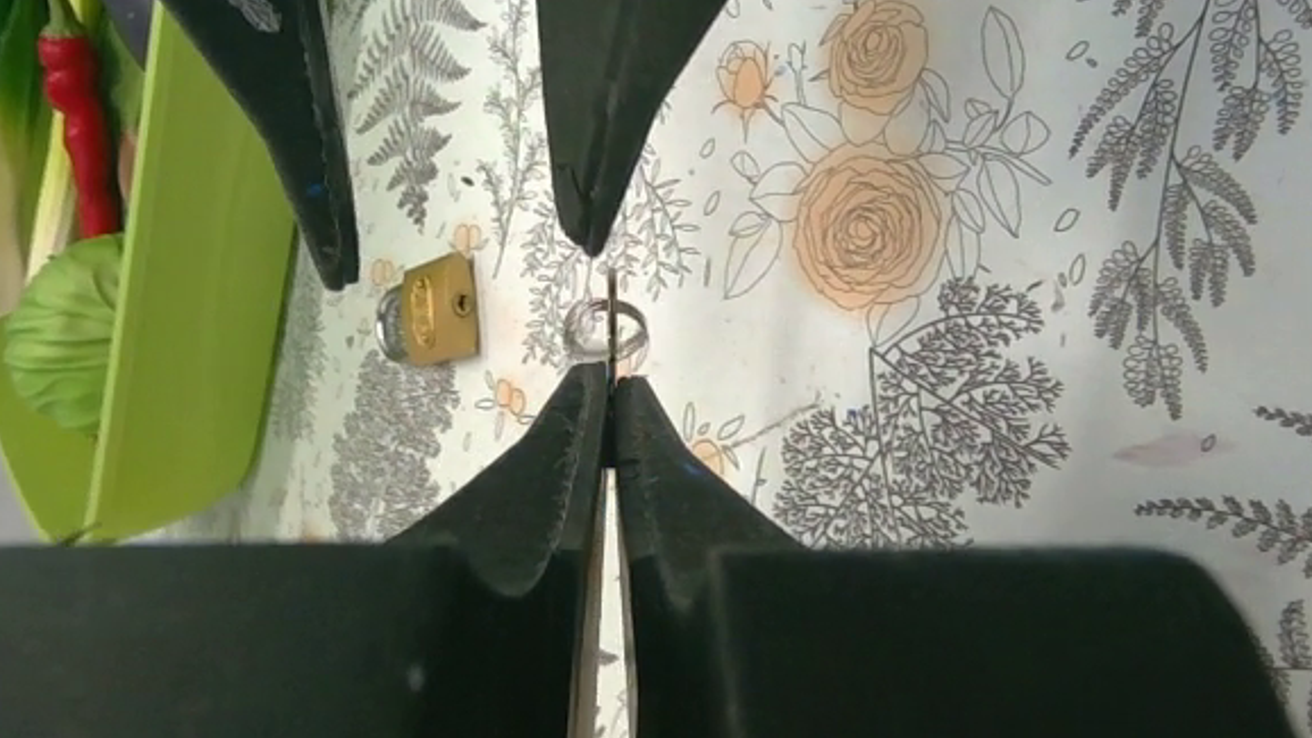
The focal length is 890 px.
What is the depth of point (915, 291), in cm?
20.3
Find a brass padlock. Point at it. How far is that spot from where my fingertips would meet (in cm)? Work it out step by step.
Where the fingertips would meet: at (611, 390), depth ≈ 14.9 cm
Brass padlock: at (427, 325), depth ≈ 32.1 cm
Ahead = object depth - fingertip depth = 32.1 - 14.9 = 17.2 cm
Right of the fingertips ≈ -6.8 cm
Down from the fingertips ≈ -0.3 cm
Straight-line distance = √(ahead² + right² + down²) = √(17.2² + (-6.8)² + (-0.3)²) = 18.5 cm
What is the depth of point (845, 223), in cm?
21.7
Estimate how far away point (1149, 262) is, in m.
0.169
